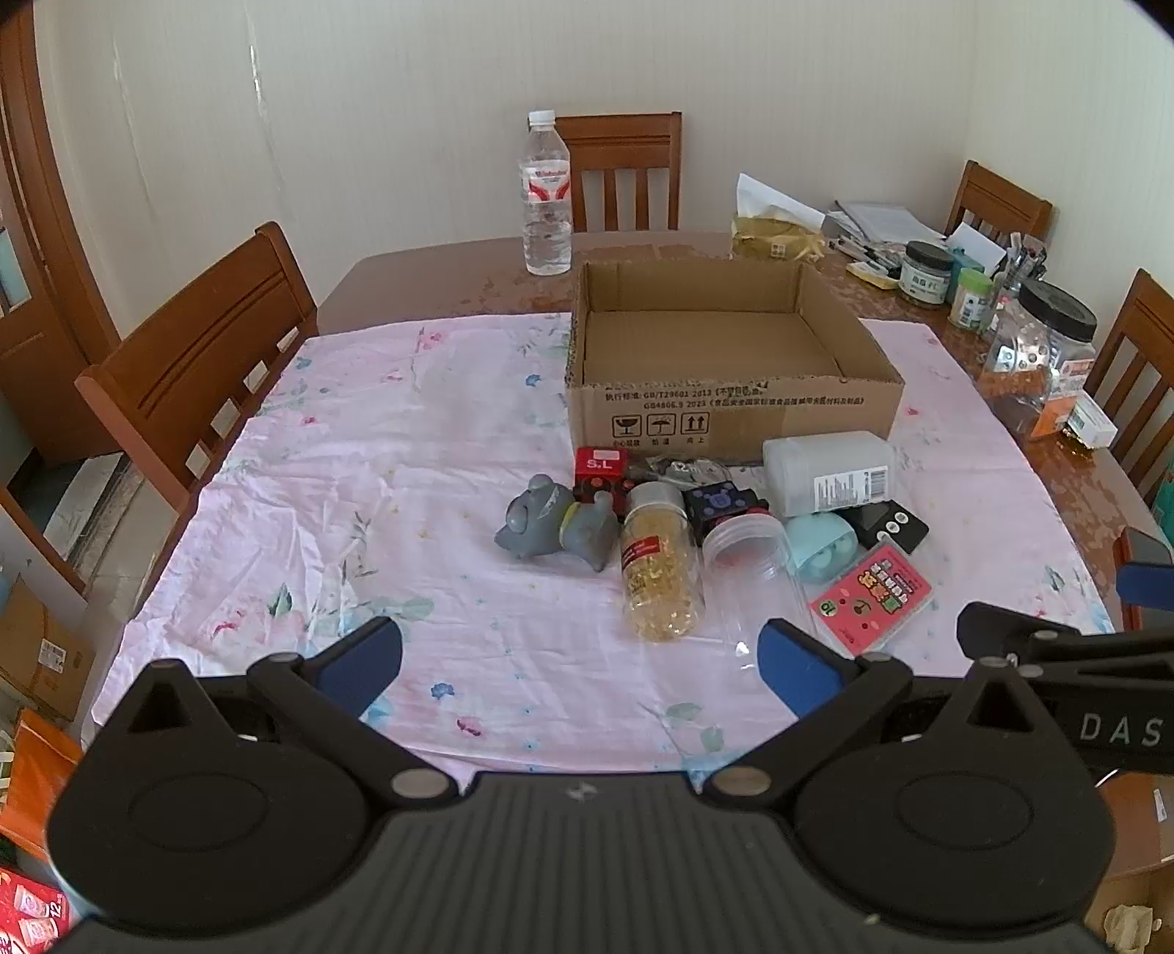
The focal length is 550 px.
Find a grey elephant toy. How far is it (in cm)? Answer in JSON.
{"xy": [544, 518], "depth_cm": 33.2}
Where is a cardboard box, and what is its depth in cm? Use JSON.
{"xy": [690, 356], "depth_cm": 49.3}
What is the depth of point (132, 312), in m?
1.416
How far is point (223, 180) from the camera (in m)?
1.168
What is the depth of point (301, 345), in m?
0.600
